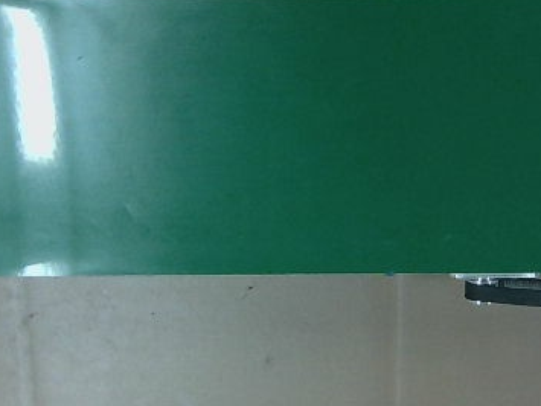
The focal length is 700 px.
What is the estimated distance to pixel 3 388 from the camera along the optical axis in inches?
19.69

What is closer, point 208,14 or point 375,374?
point 208,14

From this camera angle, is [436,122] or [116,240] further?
[116,240]

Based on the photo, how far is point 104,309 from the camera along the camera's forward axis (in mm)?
482

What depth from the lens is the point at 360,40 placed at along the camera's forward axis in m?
0.362

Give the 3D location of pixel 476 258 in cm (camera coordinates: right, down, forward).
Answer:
(11.2, 3.0, 37.5)

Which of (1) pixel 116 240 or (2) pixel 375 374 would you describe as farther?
(2) pixel 375 374

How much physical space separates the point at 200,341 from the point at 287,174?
157mm

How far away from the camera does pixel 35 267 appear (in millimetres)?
403

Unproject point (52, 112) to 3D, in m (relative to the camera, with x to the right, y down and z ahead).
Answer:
(-0.114, -0.048, 0.387)

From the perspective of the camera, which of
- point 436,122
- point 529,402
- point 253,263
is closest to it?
point 436,122

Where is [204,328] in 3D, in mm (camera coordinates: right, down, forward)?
(-43, 84, 477)

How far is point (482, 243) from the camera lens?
0.373 metres

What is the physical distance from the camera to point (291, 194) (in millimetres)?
380

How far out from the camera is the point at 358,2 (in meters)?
0.359

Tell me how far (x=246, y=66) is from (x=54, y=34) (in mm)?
100

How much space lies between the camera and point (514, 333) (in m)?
0.455

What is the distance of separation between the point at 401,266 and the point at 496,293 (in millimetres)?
69

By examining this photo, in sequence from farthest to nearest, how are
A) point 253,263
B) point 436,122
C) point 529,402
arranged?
1. point 529,402
2. point 253,263
3. point 436,122

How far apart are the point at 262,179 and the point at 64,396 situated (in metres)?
0.229

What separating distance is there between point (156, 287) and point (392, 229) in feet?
0.579

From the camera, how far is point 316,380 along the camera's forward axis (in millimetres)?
476

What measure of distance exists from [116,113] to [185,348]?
0.176m
